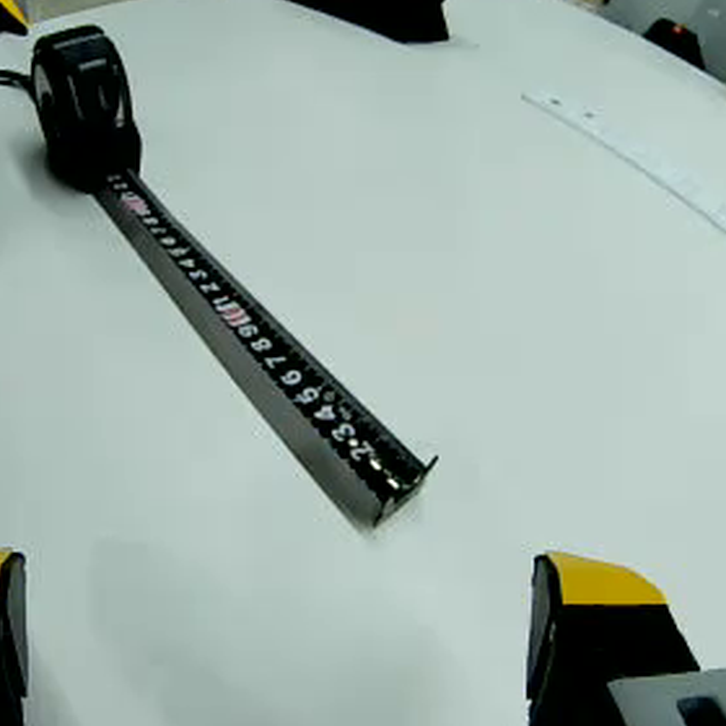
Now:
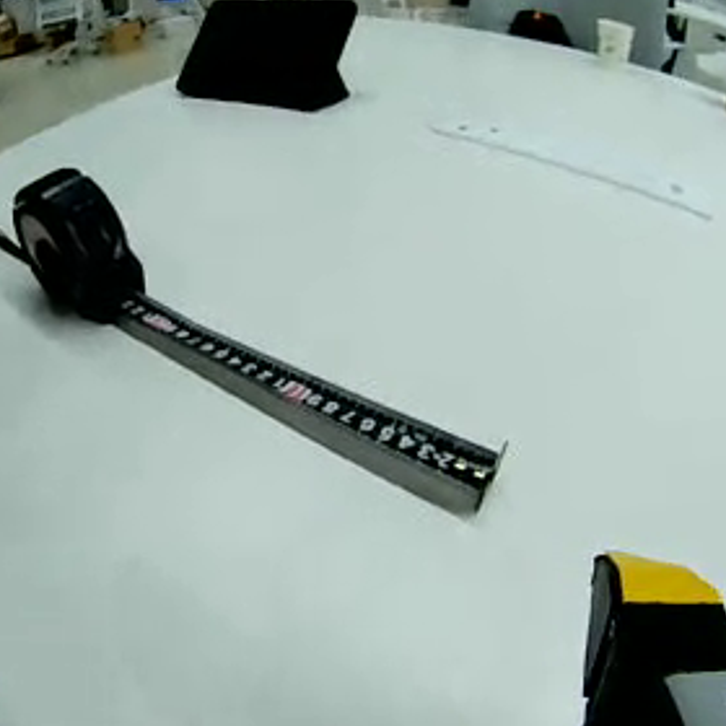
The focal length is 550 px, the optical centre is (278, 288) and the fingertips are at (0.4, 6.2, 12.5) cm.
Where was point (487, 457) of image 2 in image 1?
[409, 466]
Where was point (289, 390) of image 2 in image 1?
[227, 311]
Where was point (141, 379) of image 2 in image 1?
[97, 255]
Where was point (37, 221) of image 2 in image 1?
[43, 71]
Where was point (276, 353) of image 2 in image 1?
[232, 268]
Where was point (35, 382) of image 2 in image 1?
out of view
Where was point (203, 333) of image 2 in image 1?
[172, 225]
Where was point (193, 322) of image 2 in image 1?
[167, 212]
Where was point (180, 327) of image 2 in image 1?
[152, 214]
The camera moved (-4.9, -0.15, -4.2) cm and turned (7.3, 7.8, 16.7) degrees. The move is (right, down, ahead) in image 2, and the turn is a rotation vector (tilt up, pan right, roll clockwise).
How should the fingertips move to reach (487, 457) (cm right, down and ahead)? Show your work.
Same point in image 1: (409, 466)
Lens distortion: too large to triangulate
Depth by eye ≈ 21.4 cm
Right of the camera ≈ 8.8 cm
Down from the camera ≈ 7.2 cm
Offset = (right, down, depth) − fingertips = (8.8, 7.2, 21.4) − (0.4, 6.2, 12.5) = (8.4, 1.0, 8.9) cm
Between the fingers? no
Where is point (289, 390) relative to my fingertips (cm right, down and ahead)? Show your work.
Same point in image 1: (227, 311)
Lens distortion: small
Without the rotation = (227, 311) rotated by (-7.3, -7.8, -16.7) degrees = (169, 408)
Parallax in x = 169 − 289 = -120 px
Pixels from centre = 169 − 278 = -109 px
Depth = (focal length × move right − pixels from centre × move ahead) / parallax = (550 × (-4.9) − (-109) × (-4.2)) / (-120) = (-2695 − 457.8) / (-120) = -3152.8 / (-120) = 26.3 cm
Right of the camera = (x − centre x) × depth / focal length = (289 − 278) × 26.3 / 550 = 0.5 cm
Down from the camera = (y − centre y) × depth / focal length = (390 − 288) × 26.3 / 550 = 4.9 cm
Offset = (right, down, depth) − fingertips = (0.5, 4.9, 26.3) − (0.4, 6.2, 12.5) = (0.1, -1.3, 13.8) cm
Between the fingers? no
